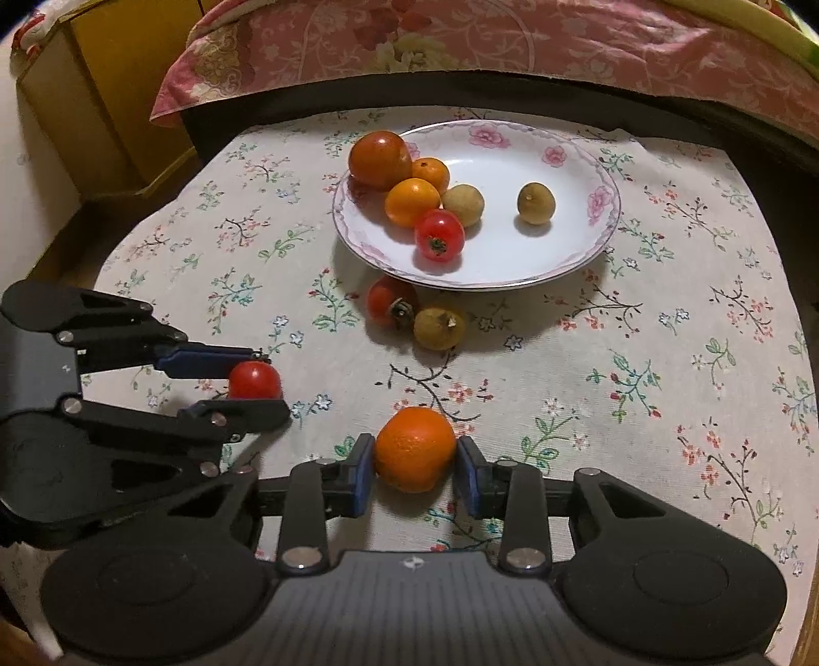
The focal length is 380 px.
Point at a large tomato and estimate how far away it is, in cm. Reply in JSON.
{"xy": [379, 160], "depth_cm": 21.8}
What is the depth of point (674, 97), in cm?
22.6
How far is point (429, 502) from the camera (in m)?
0.16
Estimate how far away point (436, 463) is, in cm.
12.9
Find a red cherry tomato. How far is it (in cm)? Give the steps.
Pixel: (439, 232)
Edge pixels: (415, 235), (464, 235)
Apparent size = 464 - 415 = 49 px
True size ≈ 2.8 cm
Distance from the camera = focal length · true size / apparent size = 380 · 2.8 / 49 = 21.7 cm
